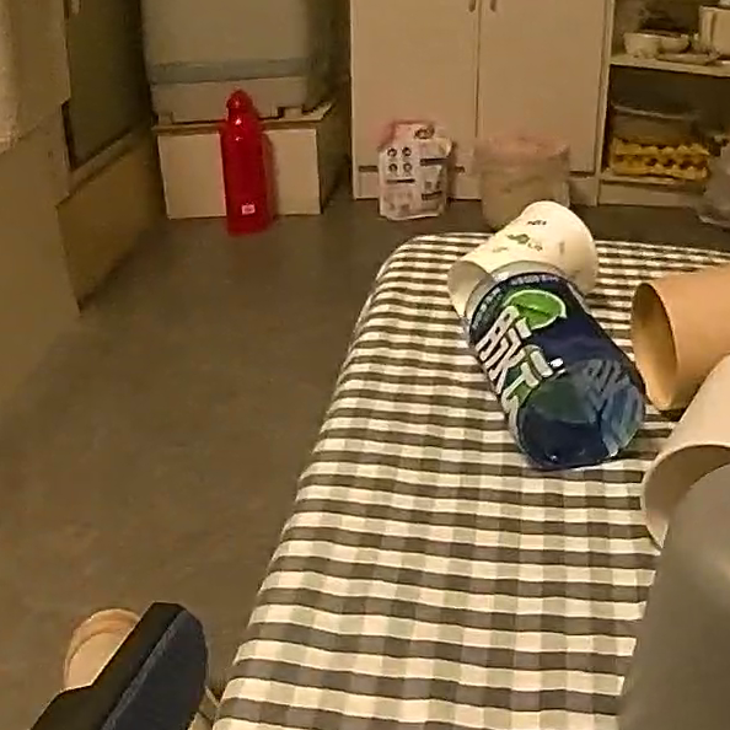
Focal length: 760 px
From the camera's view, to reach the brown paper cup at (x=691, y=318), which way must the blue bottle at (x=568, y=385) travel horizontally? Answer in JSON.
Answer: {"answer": "right"}
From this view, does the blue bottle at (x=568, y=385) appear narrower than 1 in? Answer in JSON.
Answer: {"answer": false}
